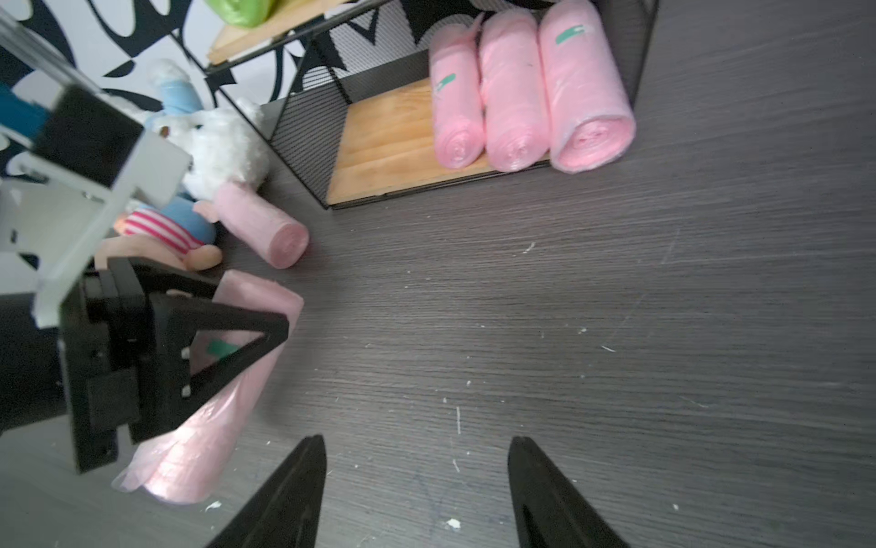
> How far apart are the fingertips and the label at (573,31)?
29.6 centimeters away.
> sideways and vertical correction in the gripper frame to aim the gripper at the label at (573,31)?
To line the gripper up with the label at (573,31) in its own frame, it should move 11.6 centimeters to the right and 14.1 centimeters up.
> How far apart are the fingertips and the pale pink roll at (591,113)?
22.2 centimeters away.
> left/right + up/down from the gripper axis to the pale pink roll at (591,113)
Shift 11.3 centimeters to the right and 8.8 centimeters up.
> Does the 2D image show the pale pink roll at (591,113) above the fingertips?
Yes.
